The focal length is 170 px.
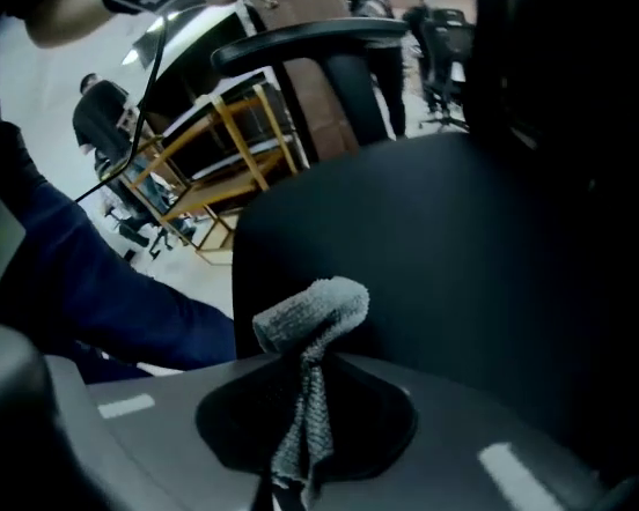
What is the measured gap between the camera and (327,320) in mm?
96

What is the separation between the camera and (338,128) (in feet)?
2.123

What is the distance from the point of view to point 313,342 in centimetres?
9.4

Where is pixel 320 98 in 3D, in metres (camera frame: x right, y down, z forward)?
(0.007, -0.588, 0.535)

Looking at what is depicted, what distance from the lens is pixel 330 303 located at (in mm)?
97

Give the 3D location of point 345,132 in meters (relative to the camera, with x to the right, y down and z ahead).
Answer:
(0.114, -0.527, 0.663)

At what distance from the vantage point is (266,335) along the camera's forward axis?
0.280ft

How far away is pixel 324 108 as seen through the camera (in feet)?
1.867

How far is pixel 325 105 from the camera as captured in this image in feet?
1.844

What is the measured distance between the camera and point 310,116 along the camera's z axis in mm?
582

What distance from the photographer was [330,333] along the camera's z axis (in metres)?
0.095

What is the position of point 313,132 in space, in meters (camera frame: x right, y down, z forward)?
(-0.023, -0.503, 0.635)
